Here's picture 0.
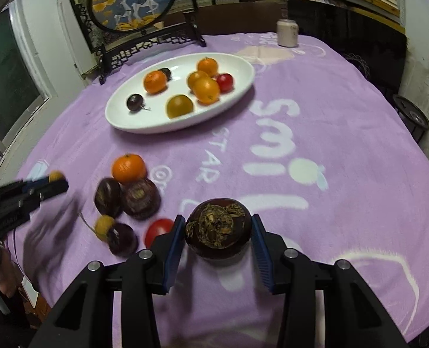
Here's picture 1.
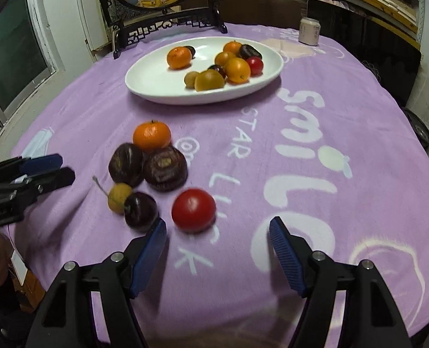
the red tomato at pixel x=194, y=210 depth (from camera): 11.9 cm
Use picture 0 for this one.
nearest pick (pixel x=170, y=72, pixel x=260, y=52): pixel x=170, y=72
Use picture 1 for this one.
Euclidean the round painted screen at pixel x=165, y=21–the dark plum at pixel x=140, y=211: 64.8 cm
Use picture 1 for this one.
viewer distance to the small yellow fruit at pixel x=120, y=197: 13.2 cm
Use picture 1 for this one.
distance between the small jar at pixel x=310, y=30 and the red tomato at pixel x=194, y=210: 57.4 cm
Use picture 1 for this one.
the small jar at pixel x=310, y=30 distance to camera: 34.9 cm
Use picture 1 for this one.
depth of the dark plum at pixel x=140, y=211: 12.2 cm
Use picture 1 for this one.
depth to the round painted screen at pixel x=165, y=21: 44.5 cm
